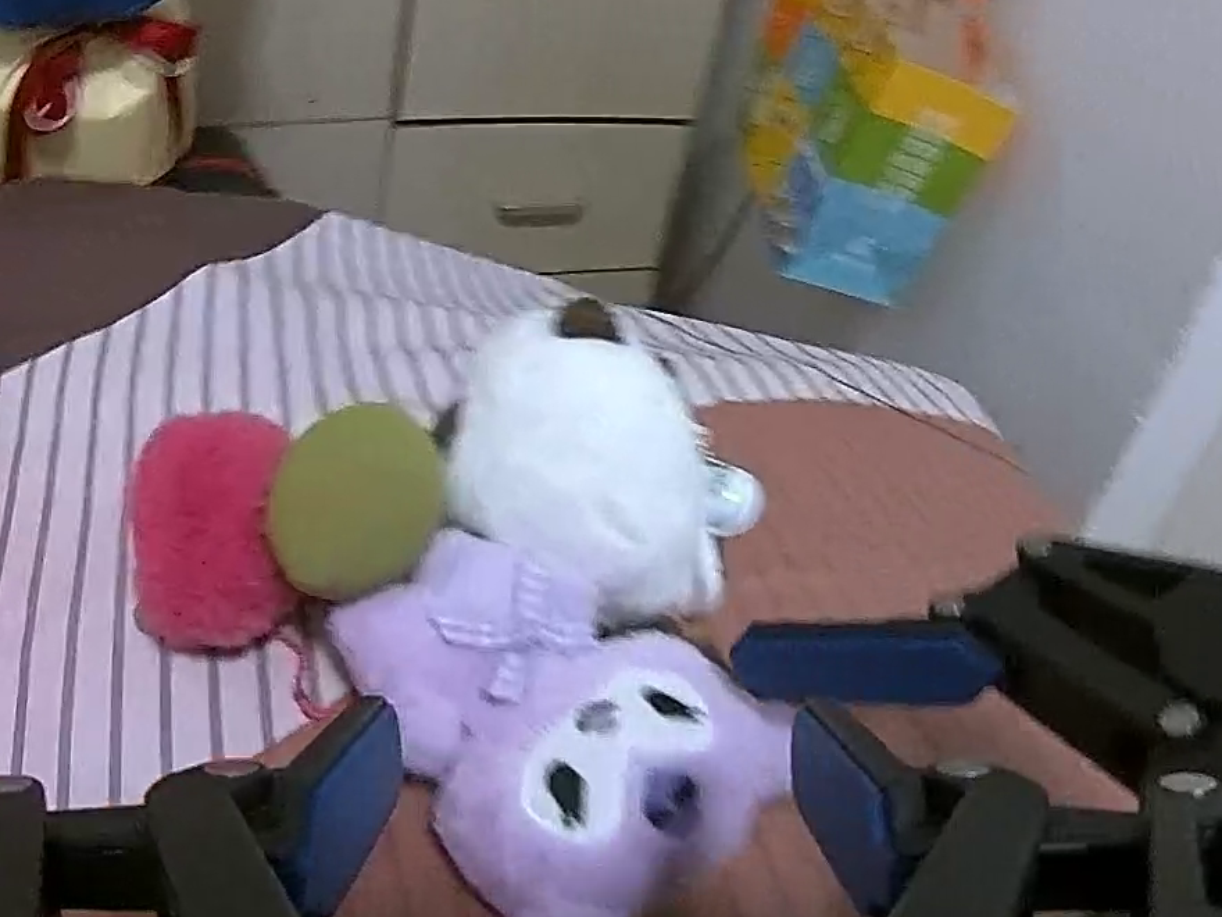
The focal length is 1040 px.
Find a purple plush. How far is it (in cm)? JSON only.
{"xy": [593, 775], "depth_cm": 20.5}
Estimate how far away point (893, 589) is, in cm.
32.7
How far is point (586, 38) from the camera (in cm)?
99.3
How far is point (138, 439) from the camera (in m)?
0.300
